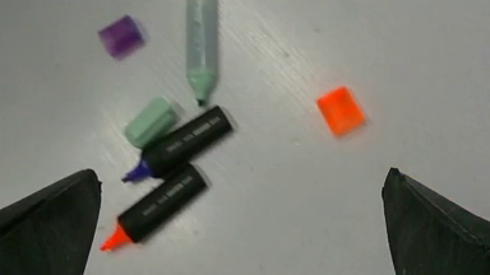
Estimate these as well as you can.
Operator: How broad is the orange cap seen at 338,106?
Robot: 26 mm
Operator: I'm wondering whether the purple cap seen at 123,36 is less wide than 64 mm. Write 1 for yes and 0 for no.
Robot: 1
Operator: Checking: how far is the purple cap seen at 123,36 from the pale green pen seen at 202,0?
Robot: 74 mm
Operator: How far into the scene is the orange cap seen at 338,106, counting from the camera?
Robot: 385 mm
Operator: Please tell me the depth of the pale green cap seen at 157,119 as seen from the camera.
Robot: 404 mm
